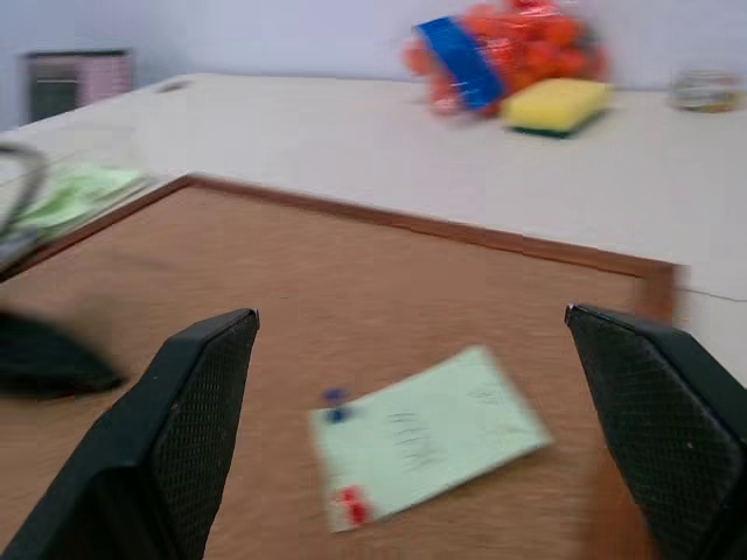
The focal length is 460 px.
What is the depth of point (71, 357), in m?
0.204
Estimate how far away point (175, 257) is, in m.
0.300
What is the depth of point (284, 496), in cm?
15.7
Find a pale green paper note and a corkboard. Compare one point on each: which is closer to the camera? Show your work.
Pale green paper note: pixel (452, 422), depth: about 17.4 cm
Corkboard: pixel (364, 302), depth: about 24.0 cm
Depths: 17.4 < 24.0
Closer: pale green paper note
